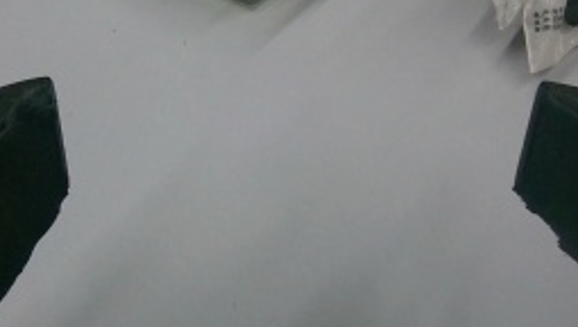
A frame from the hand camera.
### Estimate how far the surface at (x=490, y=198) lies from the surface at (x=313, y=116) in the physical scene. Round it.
7 cm

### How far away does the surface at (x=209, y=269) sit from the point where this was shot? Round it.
15 cm

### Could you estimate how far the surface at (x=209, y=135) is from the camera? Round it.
19 cm

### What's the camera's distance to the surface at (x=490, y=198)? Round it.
16 cm

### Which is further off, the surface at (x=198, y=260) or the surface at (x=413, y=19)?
the surface at (x=413, y=19)

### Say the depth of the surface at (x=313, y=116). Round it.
19 cm

